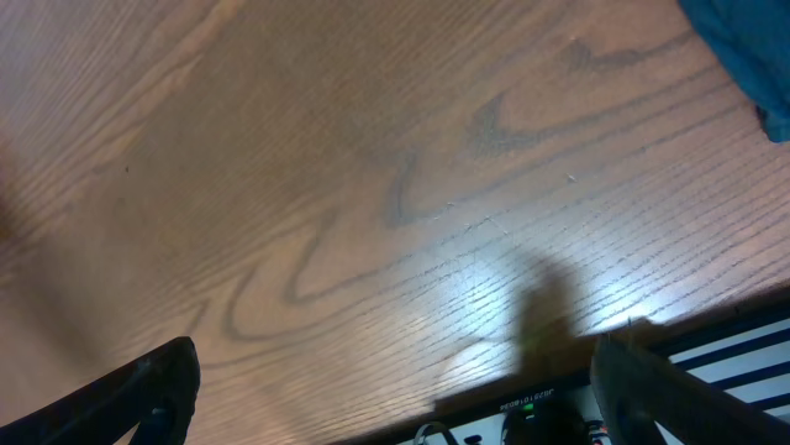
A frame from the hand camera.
Query: fingertips—the garment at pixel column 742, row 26 distance? Reply in plain English.
Result: The gap between the jaw tips and the garment is about 10.5 inches.
